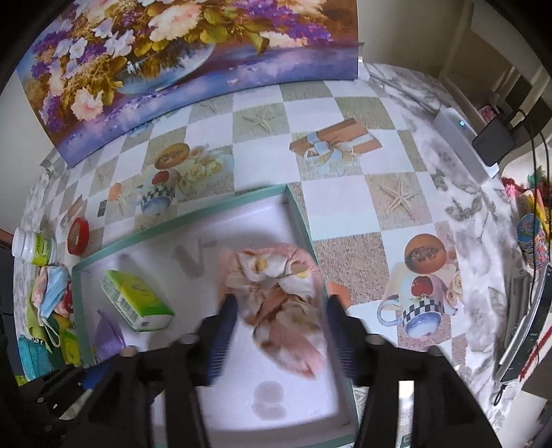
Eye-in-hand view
Question: In terms of distance from the camera, does the spot at pixel (x=103, y=267) exceed the spot at pixel (x=446, y=249)? True or false?
Answer: True

Question: In terms of distance from the camera, does the spot at pixel (x=242, y=406) exceed the spot at pixel (x=433, y=181)? True or false?
Answer: False

Question: In terms of distance from the camera, does the spot at pixel (x=263, y=228) exceed the spot at pixel (x=164, y=96)? True or false?
Answer: False

Question: If I'm looking through this camera, how far away is the spot at pixel (x=326, y=180)? Give it in cm.
Answer: 19.8 centimeters

Question: Between the spot at pixel (x=242, y=406) and the spot at pixel (x=446, y=249), how far is it? Give it in cm.
Answer: 25.1 centimeters

Question: If you stretched a string from the spot at pixel (x=103, y=267) straight to the spot at pixel (x=263, y=228), how long would it be? Give it in cm.
Answer: 21.0 centimeters

